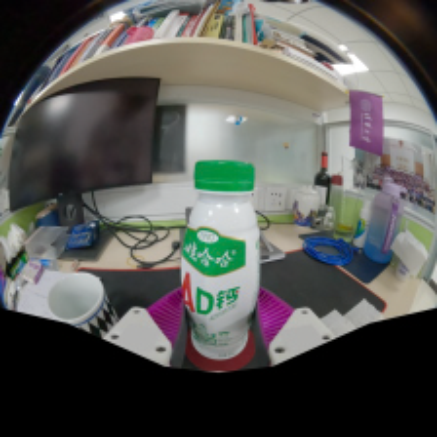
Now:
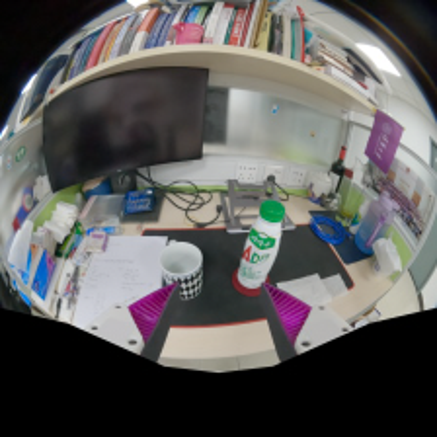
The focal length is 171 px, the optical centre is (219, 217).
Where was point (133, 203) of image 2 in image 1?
[75, 237]
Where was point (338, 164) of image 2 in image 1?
[322, 175]
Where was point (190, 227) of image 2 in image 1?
[133, 268]
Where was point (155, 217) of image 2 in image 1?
[94, 255]
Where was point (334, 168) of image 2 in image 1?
[319, 181]
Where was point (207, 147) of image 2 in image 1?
[162, 172]
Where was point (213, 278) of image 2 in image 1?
hidden
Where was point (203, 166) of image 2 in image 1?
[158, 196]
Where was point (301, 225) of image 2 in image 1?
[292, 252]
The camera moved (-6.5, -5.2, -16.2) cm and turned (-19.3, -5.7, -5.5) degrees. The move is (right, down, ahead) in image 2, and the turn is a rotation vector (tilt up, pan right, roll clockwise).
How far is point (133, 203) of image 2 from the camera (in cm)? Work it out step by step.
Match in image 1: (75, 237)
Lens distortion: too large to triangulate
Estimated depth ≈ 52.0 cm
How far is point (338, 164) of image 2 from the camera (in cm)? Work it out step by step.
Match in image 1: (322, 175)
Lens distortion: too large to triangulate
Estimated depth ≈ 59.1 cm
